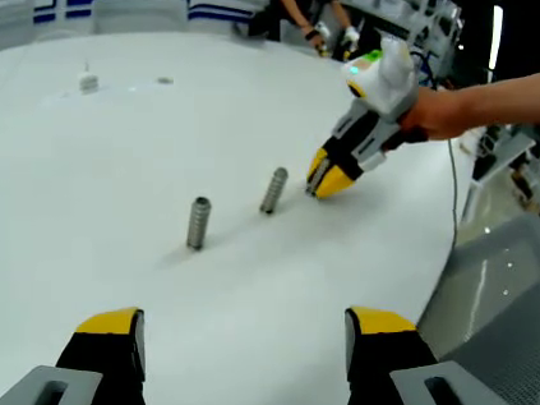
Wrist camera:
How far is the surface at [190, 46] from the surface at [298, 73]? Around 382 mm.
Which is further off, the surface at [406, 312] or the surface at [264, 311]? The surface at [406, 312].
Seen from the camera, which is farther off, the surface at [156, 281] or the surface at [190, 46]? The surface at [190, 46].
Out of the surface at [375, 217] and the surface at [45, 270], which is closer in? The surface at [45, 270].
